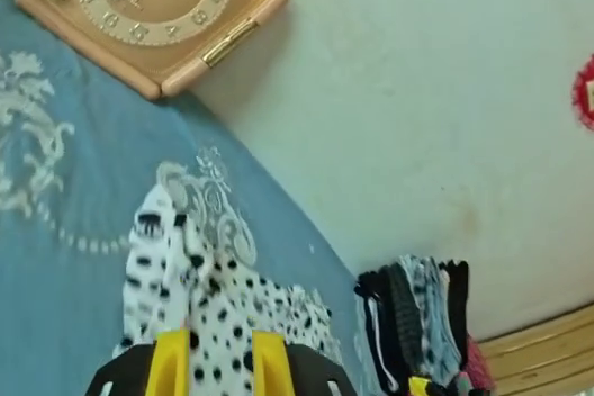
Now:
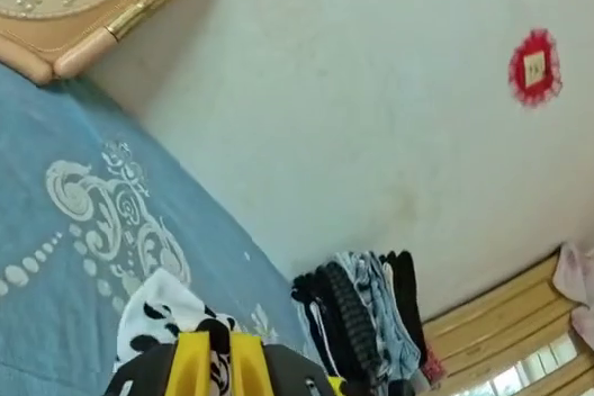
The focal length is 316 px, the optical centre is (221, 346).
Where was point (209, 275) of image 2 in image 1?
[273, 260]
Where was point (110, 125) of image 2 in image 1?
[205, 132]
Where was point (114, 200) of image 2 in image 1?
[203, 194]
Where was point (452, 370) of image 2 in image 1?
[504, 391]
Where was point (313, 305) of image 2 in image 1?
[371, 300]
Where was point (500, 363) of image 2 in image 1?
[553, 393]
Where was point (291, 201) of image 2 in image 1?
[358, 204]
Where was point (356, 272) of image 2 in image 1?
[414, 275]
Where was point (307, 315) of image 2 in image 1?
[365, 309]
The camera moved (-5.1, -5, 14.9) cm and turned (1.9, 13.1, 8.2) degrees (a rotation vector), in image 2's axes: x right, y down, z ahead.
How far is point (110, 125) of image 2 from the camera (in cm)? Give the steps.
Match in image 1: (205, 132)
Lens distortion: too large to triangulate
Estimated depth ≈ 49.5 cm
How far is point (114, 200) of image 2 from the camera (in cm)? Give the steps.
Match in image 1: (203, 194)
Lens distortion: too large to triangulate
Estimated depth ≈ 42.6 cm
